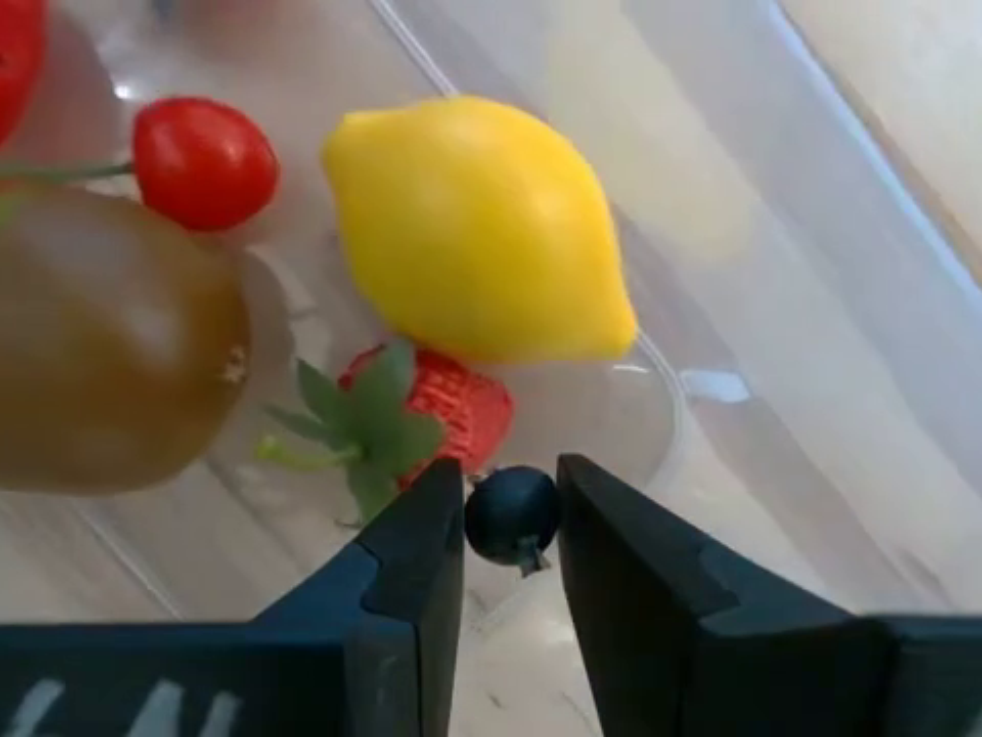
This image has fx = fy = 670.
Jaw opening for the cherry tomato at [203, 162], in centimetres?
2.5 cm.

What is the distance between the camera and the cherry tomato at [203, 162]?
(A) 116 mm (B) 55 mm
A

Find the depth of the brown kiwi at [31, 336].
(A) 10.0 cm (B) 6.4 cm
A

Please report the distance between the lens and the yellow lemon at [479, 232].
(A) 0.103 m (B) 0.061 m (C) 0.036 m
A

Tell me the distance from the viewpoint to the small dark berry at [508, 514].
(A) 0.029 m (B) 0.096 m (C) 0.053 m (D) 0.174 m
B

